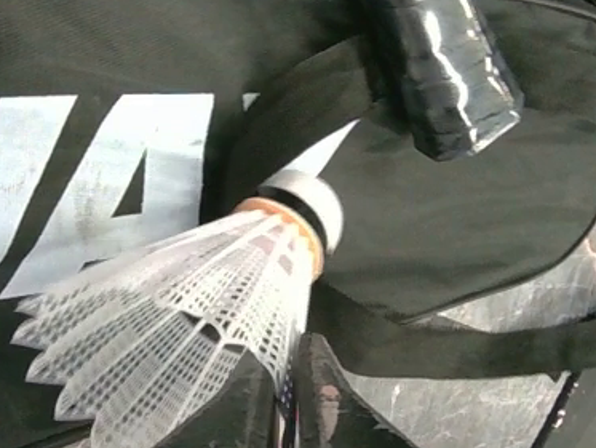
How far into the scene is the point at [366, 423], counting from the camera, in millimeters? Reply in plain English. The point at [366, 423] is at a depth of 93 millimeters.
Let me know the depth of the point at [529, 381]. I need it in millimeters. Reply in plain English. Along the camera's viewing axis, the point at [529, 381] is 283 millimeters out.
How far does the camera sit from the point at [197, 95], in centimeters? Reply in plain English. The point at [197, 95] lies at roughly 16.4 centimeters from the camera.
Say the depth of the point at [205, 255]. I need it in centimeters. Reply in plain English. The depth of the point at [205, 255] is 14.8 centimeters.
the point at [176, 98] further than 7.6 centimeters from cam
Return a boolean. True
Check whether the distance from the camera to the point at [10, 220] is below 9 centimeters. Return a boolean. False
